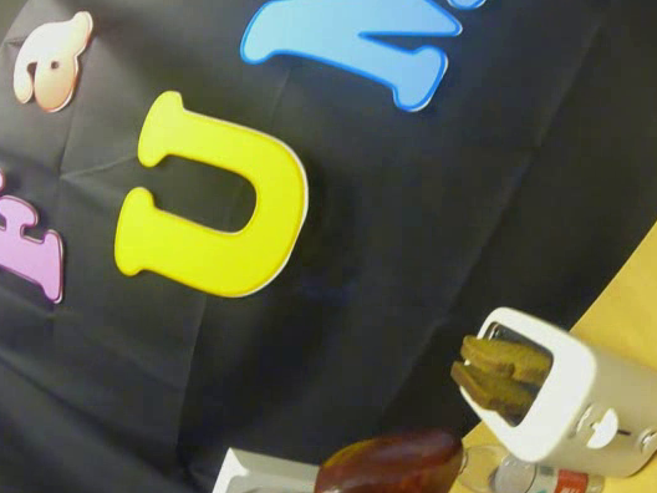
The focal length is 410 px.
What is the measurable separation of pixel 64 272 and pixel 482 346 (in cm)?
74.0

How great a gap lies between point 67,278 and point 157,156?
33.6 cm

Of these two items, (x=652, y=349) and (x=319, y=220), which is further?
(x=319, y=220)

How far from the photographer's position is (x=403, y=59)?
48.0cm

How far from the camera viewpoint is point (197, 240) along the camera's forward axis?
0.598 m

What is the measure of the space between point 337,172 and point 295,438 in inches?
21.13

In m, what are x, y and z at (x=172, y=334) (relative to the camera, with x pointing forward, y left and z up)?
(0.657, 0.280, -0.164)

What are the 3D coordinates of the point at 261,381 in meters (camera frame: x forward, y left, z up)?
(0.651, 0.120, -0.261)

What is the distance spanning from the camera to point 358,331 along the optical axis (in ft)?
1.976

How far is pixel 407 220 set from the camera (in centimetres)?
54.6

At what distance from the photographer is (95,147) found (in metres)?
0.603

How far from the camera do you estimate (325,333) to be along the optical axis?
61.2cm

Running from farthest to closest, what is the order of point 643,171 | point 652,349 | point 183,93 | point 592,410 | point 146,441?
point 146,441 → point 183,93 → point 643,171 → point 652,349 → point 592,410

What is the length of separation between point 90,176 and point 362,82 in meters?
0.483

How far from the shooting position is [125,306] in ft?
2.165

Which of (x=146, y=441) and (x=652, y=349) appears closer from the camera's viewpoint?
(x=652, y=349)

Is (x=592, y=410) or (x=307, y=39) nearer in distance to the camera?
(x=592, y=410)

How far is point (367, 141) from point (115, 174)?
0.418 meters

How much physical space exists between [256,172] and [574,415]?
50.2 cm

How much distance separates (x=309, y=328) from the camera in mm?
615

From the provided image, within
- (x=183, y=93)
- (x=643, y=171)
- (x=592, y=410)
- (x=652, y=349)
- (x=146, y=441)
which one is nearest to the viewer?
(x=592, y=410)

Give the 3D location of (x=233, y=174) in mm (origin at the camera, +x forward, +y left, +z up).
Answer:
(571, 139, 123)

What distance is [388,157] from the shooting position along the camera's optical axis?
0.526 meters
